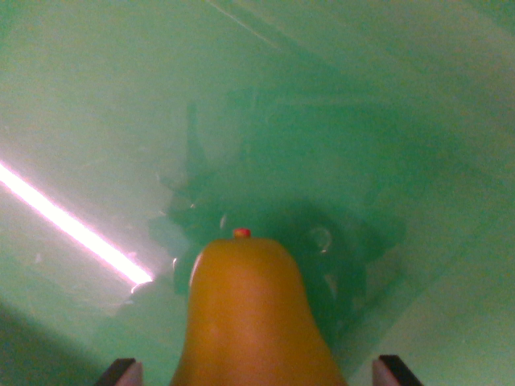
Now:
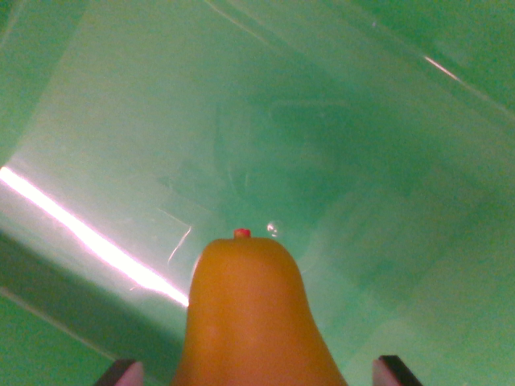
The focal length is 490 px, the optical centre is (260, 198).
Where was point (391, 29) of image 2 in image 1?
out of view
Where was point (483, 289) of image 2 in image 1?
out of view
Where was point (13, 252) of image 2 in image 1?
out of view
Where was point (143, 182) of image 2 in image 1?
[115, 169]
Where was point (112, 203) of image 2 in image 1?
[66, 200]
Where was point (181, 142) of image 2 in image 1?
[173, 106]
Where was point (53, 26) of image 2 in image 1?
out of view
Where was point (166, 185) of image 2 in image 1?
[151, 172]
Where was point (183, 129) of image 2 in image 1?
[177, 85]
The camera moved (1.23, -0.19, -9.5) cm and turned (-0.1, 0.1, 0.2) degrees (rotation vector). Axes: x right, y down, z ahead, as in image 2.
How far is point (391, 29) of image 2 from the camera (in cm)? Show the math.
Match in image 1: out of view, so can't triangulate
Depth by eye ≈ 24.9 cm
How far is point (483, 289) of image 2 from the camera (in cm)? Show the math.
Match in image 1: out of view, so can't triangulate
Depth by eye ≈ 27.3 cm
